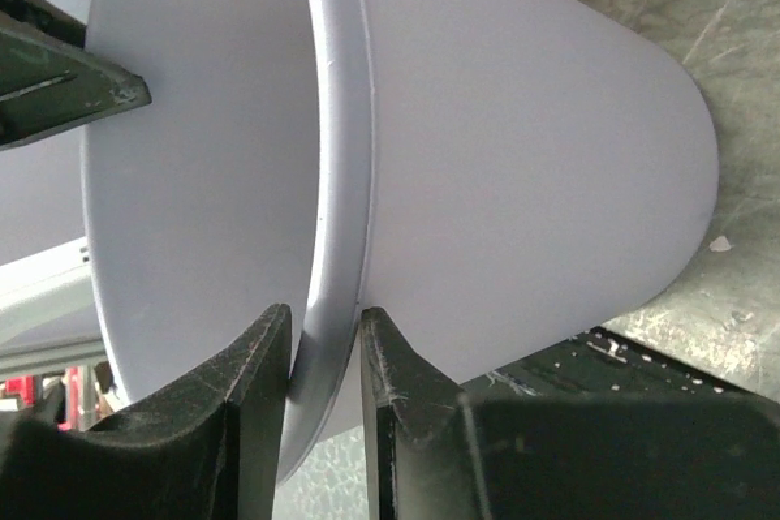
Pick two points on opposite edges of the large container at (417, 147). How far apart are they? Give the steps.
Actual span ≈ 33.4 cm
Opposite edges: (86, 205), (712, 205)
Apparent span = 712 - 86 = 626 px
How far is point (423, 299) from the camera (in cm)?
15.6
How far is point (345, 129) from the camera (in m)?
0.126
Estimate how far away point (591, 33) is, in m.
0.214
